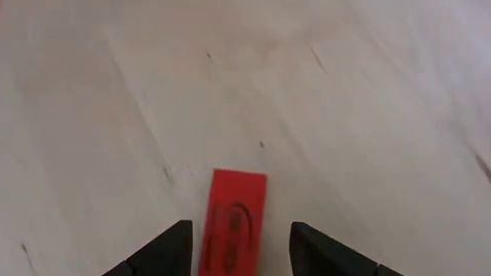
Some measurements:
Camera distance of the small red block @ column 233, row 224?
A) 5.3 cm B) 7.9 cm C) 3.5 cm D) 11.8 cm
D)

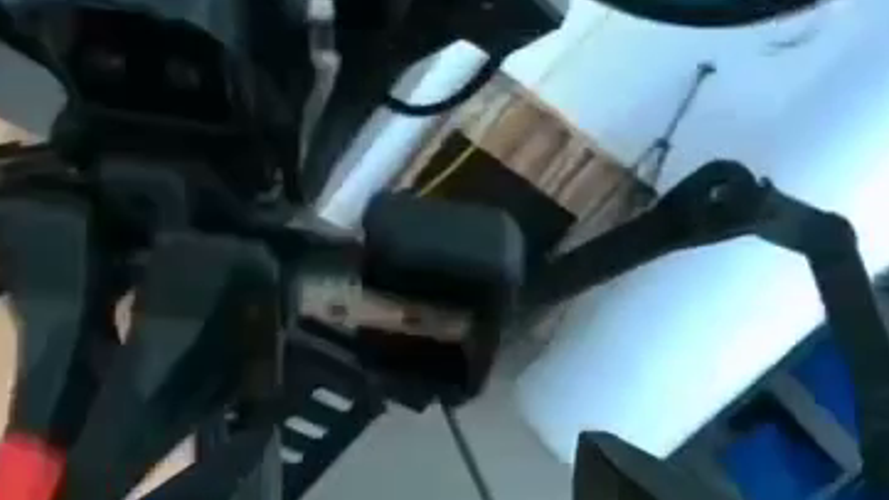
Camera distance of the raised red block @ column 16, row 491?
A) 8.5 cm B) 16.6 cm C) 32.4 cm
B)

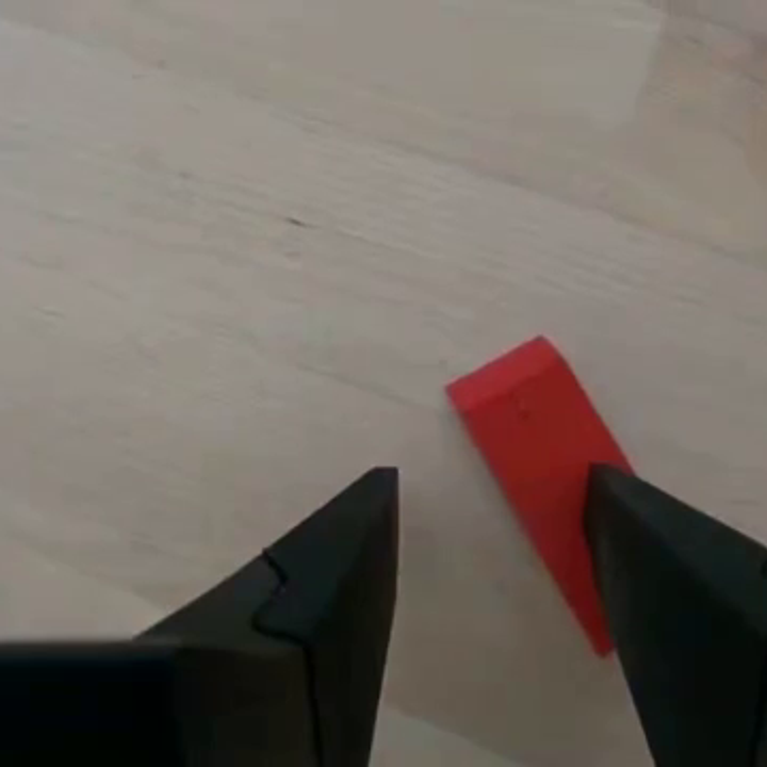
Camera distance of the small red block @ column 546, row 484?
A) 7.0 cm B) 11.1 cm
B)

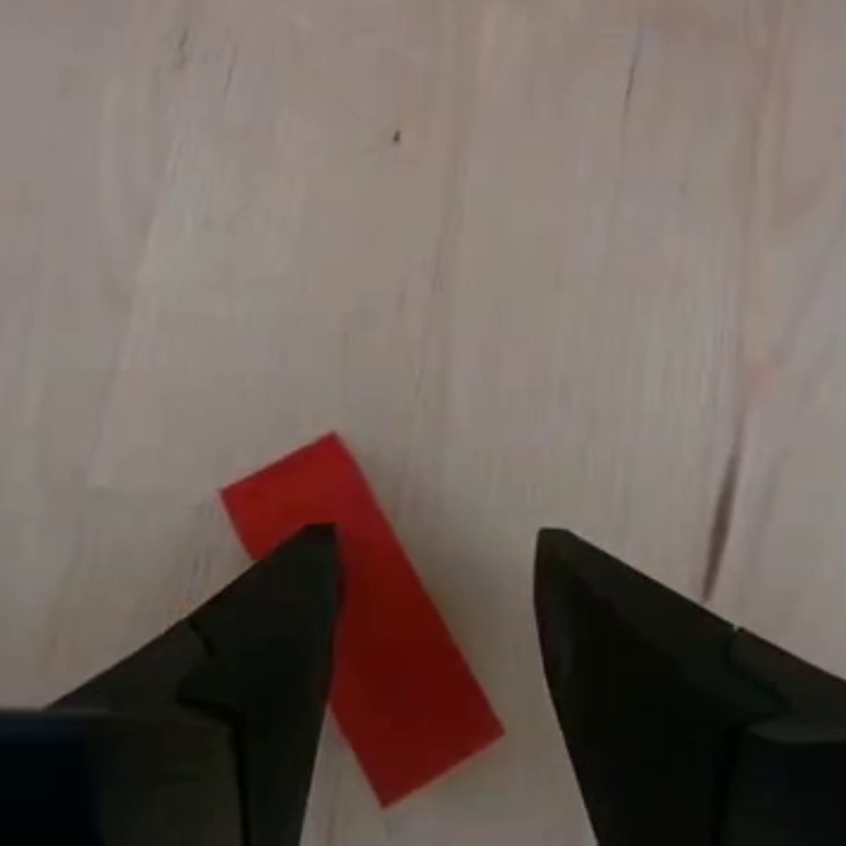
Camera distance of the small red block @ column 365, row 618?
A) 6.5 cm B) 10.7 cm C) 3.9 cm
B)

